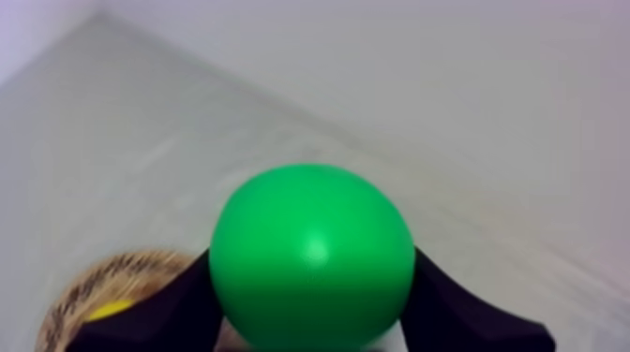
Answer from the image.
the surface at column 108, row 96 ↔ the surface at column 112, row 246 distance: 0.275 m
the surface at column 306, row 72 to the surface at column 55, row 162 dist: 0.405 m
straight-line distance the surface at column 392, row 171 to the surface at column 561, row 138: 0.227 m
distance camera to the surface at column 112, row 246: 0.388 m
